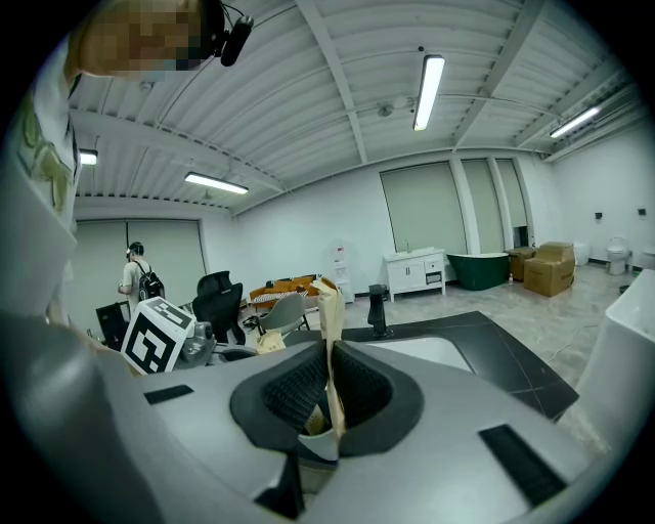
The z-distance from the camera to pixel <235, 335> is 1.36 metres.
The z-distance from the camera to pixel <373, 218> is 3.21 metres.
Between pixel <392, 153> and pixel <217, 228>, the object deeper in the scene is pixel <217, 228>.
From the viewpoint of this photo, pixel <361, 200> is 3.23 metres away.
